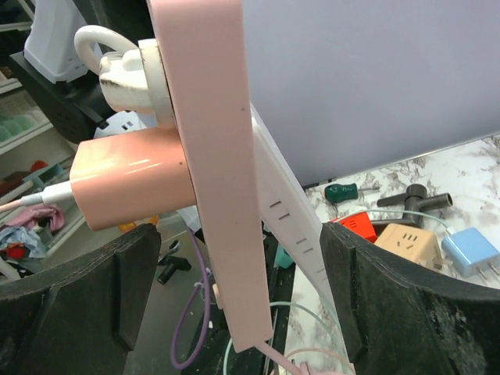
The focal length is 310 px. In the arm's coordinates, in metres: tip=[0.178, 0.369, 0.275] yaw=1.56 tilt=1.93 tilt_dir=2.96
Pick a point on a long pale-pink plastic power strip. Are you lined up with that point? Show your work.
Long pale-pink plastic power strip: pixel (211, 156)
Where the gripper would land if lowered vertically: (256, 258)
Offset right in the picture ≈ 0.009 m (measured parallel to the ground, though from here the point appears left of the landing spot)
Offset up in the picture ≈ -0.013 m (measured parallel to the ground, though from here the point appears above the landing spot)
Picture right, in the arm's axes = (cos(yaw), sin(yaw)) = (cos(1.56), sin(1.56)) = (0.011, 1.000)
Picture up, in the arm's axes = (-sin(yaw), cos(yaw)) = (-1.000, 0.011)
Move = offset right × picture right + offset up × picture up = 0.009 × (0.011, 1.000) + (-0.013) × (-1.000, 0.011) = (0.013, 0.009) m
Goal = tip + move = (0.178, 0.369) + (0.013, 0.009) = (0.191, 0.378) m
Distance to move = √(0.013² + 0.009²) = 0.016 m
Lined up (within 0.02 m)? 0.016 < 0.02, so yes
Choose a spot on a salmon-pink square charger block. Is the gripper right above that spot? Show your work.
Salmon-pink square charger block: pixel (133, 183)
Where the gripper would land if lowered vertically: (256, 258)
Offset right in the picture ≈ -0.020 m
Offset up in the picture ≈ -0.022 m (measured parallel to the ground, though from here the point appears above the landing spot)
Picture right, in the arm's axes = (cos(yaw), sin(yaw)) = (cos(1.56), sin(1.56)) = (0.011, 1.000)
Picture up, in the arm's axes = (-sin(yaw), cos(yaw)) = (-1.000, 0.011)
Move = offset right × picture right + offset up × picture up = -0.020 × (0.011, 1.000) + (-0.022) × (-1.000, 0.011) = (0.022, -0.020) m
Goal = tip + move = (0.178, 0.369) + (0.022, -0.020) = (0.200, 0.349) m
Distance to move = √(0.022² + (-0.020)²) = 0.030 m
Lined up (within 0.02 m)? 0.030 ≥ 0.02, so no
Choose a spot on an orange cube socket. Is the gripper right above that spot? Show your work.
Orange cube socket: pixel (405, 238)
Where the gripper would land if lowered vertically: (256, 258)
Offset right in the picture ≈ 0.116 m
Offset up in the picture ≈ 0.172 m
Picture right, in the arm's axes = (cos(yaw), sin(yaw)) = (cos(1.56), sin(1.56)) = (0.011, 1.000)
Picture up, in the arm's axes = (-sin(yaw), cos(yaw)) = (-1.000, 0.011)
Move = offset right × picture right + offset up × picture up = 0.116 × (0.011, 1.000) + 0.172 × (-1.000, 0.011) = (-0.171, 0.118) m
Goal = tip + move = (0.178, 0.369) + (-0.171, 0.118) = (0.007, 0.487) m
Distance to move = √((-0.171)² + 0.118²) = 0.208 m
Lined up (within 0.02 m)? 0.208 ≥ 0.02, so no
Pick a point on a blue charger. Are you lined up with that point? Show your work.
Blue charger: pixel (469, 254)
Where the gripper would land if lowered vertically: (256, 258)
Offset right in the picture ≈ 0.171 m
Offset up in the picture ≈ 0.146 m
Picture right, in the arm's axes = (cos(yaw), sin(yaw)) = (cos(1.56), sin(1.56)) = (0.011, 1.000)
Picture up, in the arm's axes = (-sin(yaw), cos(yaw)) = (-1.000, 0.011)
Move = offset right × picture right + offset up × picture up = 0.171 × (0.011, 1.000) + 0.146 × (-1.000, 0.011) = (-0.144, 0.173) m
Goal = tip + move = (0.178, 0.369) + (-0.144, 0.173) = (0.034, 0.542) m
Distance to move = √((-0.144)² + 0.173²) = 0.225 m
Lined up (within 0.02 m)? 0.225 ≥ 0.02, so no
